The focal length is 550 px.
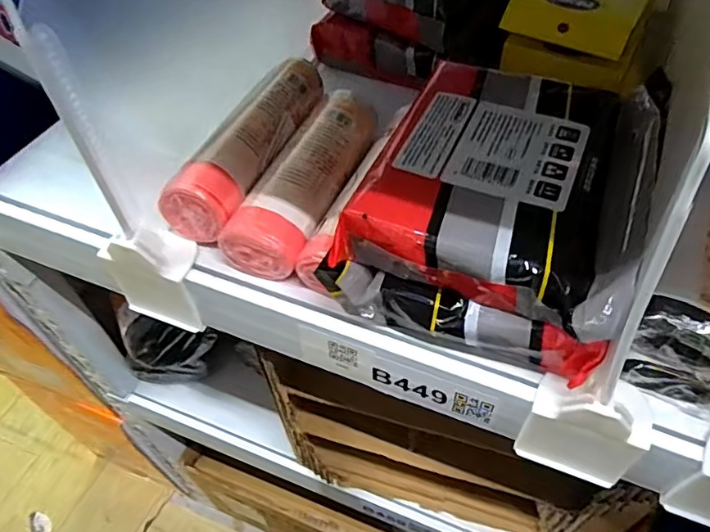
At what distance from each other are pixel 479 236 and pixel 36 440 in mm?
1089

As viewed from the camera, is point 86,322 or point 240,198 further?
point 86,322

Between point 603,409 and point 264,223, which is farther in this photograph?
point 264,223

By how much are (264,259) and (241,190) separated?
0.161 ft

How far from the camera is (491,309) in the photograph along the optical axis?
0.275 meters

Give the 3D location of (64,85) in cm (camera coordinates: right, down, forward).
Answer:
(-13.2, -8.2, 26.9)

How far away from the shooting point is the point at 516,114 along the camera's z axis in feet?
1.033

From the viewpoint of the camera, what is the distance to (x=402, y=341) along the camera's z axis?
1.028 ft

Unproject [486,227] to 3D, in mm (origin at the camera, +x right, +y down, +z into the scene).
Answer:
(64, -18, 261)

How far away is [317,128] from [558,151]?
0.165 m

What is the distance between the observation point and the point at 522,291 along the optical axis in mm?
255

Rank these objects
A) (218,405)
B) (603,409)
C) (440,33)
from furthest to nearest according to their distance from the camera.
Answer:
1. (218,405)
2. (440,33)
3. (603,409)

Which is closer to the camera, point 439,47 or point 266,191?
point 266,191

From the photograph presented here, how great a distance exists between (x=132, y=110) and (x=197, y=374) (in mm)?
334

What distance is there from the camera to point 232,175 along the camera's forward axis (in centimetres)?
34.7

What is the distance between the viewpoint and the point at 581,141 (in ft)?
0.969

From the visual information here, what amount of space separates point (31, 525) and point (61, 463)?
0.111 meters

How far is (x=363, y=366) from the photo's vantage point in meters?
0.328

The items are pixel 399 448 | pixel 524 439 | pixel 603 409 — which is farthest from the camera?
pixel 399 448

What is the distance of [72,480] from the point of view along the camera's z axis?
1.020 meters

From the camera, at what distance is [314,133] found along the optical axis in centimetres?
38.0

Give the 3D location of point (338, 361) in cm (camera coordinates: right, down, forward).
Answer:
(-0.9, 5.9, 33.5)

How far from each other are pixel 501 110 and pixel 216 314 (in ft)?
0.709
